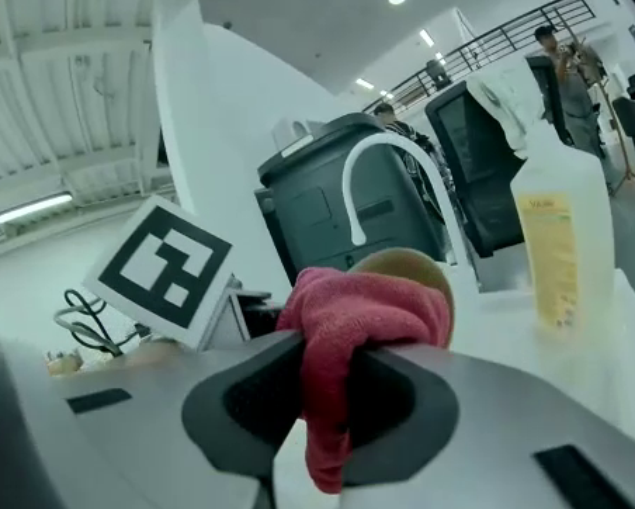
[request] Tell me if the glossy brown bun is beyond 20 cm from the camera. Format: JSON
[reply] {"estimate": null}
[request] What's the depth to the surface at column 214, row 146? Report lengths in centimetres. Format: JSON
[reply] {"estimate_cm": 74.4}
